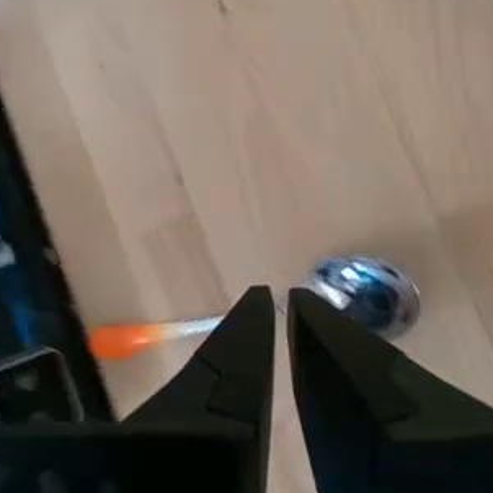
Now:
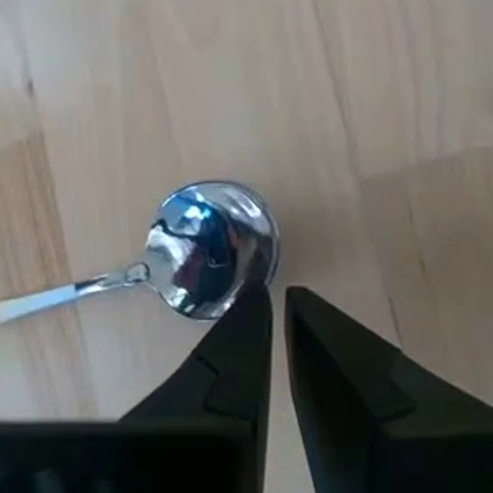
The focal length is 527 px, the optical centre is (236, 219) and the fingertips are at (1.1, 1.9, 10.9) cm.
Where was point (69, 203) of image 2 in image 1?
[224, 259]
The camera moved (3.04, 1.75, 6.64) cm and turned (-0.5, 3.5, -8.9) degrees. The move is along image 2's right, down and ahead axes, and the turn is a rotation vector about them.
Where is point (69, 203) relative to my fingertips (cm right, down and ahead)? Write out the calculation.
Same point in image 1: (224, 259)
Lens distortion: small
Corrected for the turn = (224, 259) rotated by (0.5, -3.5, 8.9) degrees = (186, 250)
Shift in x = 186 - 69 = 117 px
Pixels from centre = 186 - 236 = -50 px
Depth = (focal length * move right - pixels from centre * move ahead) / shift = (527 * 3.04 - (-50) * 6.64) / 117 = (1602.08 - (-332)) / 117 = 1934.08 / 117 = 16.5 cm
Right of the camera = (x - centre x) * depth / focal length = (69 - 236) * 16.5 / 527 = -5.2 cm
Down from the camera = (y - centre y) * depth / focal length = (203 - 219) * 16.5 / 527 = -0.5 cm
From the fingertips = (right, down, depth) - fingertips = (-5.2, -0.5, 16.5) - (1.1, 1.9, 10.9) = (-6.3, -2.4, 5.6) cm
Between the fingers? no
